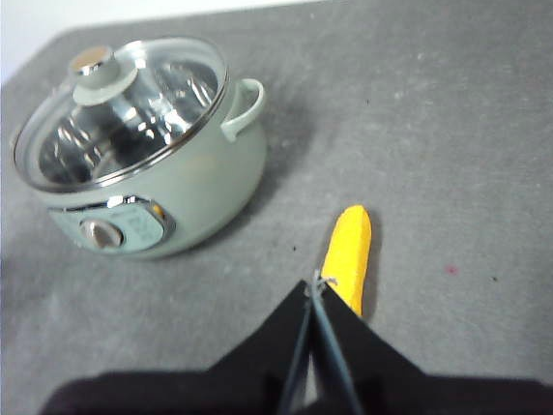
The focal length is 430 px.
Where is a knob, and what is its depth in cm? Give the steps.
Position in the image: (100, 231)
Edges: (81, 233), (122, 233)
Size in the image = 122 - 81 = 41 px
Real size ≈ 3.7 cm
Depth = focal length * real size / size in the image = 430 * 3.7 / 41 = 38.8 cm
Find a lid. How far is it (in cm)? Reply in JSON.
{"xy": [91, 114], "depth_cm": 52.4}
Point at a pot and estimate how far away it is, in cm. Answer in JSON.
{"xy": [156, 103], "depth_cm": 54.6}
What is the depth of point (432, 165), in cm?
47.9
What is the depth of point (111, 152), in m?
0.542
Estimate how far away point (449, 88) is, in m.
0.548
